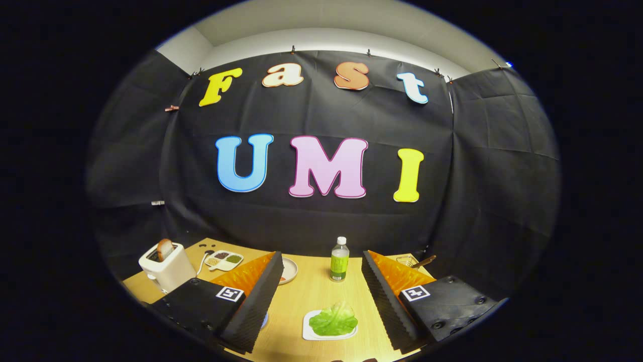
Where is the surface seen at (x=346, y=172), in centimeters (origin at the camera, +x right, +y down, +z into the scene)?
(9.4, -7.9, 75.2)

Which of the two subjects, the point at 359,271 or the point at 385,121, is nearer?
the point at 359,271

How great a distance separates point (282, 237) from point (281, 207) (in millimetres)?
181

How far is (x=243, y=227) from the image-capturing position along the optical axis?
2.539 ft

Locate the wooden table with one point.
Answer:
[311, 292]

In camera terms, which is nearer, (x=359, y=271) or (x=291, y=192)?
(x=359, y=271)

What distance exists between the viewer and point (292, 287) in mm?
468

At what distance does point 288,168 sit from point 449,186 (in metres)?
0.89

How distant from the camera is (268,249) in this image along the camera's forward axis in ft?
2.57

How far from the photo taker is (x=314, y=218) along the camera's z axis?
0.77m

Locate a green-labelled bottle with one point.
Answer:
(339, 260)

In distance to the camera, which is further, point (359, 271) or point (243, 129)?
point (243, 129)

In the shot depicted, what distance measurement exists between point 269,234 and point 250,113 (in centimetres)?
72.4

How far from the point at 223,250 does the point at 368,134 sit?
96.2 centimetres

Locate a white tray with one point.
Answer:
(308,332)

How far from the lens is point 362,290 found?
0.46 metres

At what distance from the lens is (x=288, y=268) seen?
593 millimetres

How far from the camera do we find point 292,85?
2.324 ft

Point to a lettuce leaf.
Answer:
(334, 320)

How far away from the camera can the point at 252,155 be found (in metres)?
0.74

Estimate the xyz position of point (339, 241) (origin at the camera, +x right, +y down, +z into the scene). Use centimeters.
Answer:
(4.3, 20.2, 51.1)

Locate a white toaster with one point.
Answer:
(165, 266)
